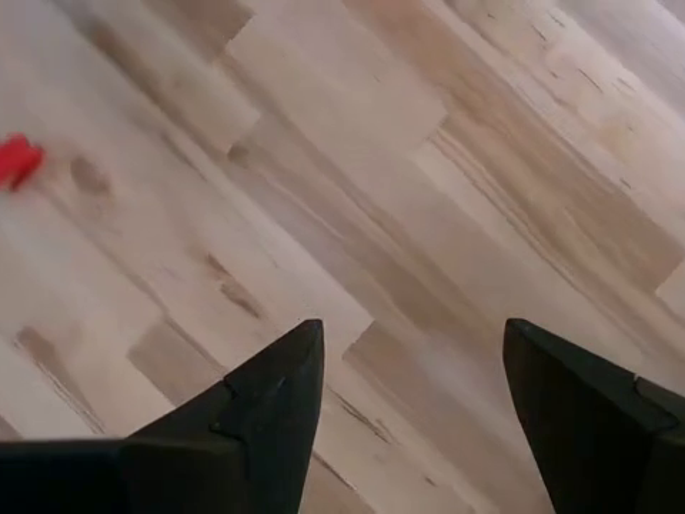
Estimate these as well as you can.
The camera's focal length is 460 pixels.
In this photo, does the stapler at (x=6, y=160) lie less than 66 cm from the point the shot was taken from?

yes

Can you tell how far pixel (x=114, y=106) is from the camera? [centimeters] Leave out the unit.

31.6

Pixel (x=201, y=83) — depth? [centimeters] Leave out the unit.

30.9

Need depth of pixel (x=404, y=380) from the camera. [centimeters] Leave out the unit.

29.0

